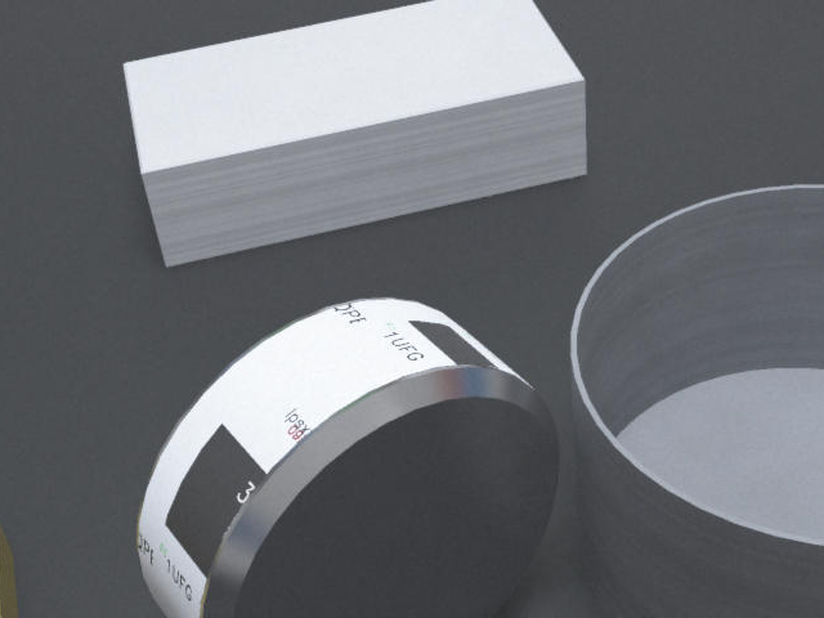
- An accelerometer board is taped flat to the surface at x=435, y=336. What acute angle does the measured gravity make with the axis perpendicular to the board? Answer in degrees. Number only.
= 33
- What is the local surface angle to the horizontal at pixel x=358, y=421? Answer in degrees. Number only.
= 45
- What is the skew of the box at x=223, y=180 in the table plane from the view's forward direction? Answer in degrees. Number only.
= 81
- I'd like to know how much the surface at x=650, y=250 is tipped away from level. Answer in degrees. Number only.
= 90
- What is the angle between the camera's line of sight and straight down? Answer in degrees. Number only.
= 50
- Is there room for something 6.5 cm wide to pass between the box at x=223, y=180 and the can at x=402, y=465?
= yes
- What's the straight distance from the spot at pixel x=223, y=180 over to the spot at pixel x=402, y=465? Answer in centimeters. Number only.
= 17.3
